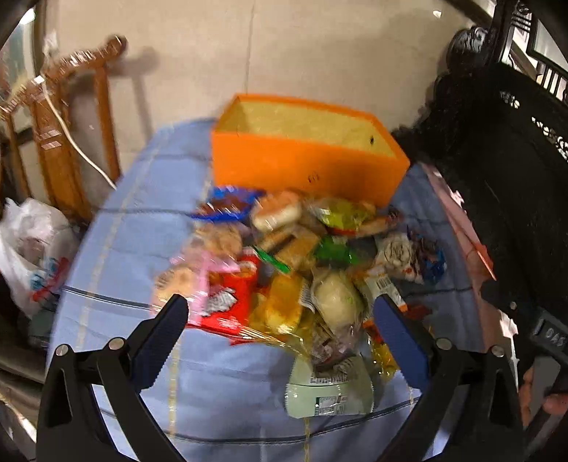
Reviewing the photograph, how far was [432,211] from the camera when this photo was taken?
451 mm

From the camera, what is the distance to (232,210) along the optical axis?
318 millimetres

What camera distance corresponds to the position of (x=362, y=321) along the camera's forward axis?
0.834 ft

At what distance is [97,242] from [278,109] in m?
0.475

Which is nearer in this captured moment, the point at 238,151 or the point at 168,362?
the point at 168,362

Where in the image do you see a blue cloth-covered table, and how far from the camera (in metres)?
(144, 230), 0.324 metres

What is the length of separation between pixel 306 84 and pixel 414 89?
29.7cm

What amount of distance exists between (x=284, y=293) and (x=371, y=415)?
20.2 cm

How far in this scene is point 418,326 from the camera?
0.238ft

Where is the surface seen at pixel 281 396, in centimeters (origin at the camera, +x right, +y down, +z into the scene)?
(-0.2, 19.3, 21.1)

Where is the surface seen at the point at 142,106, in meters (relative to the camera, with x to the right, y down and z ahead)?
(-0.399, -0.356, 0.469)

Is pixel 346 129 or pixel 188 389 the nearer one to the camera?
pixel 188 389

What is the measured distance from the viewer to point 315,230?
0.346m

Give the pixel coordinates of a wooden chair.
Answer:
(64, 139)

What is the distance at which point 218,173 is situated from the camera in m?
0.369

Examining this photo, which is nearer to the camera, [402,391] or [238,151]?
[402,391]

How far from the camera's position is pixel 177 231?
0.332 m

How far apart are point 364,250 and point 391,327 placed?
0.877 ft

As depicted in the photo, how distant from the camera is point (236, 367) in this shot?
0.746 feet

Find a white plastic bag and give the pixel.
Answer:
(27, 249)
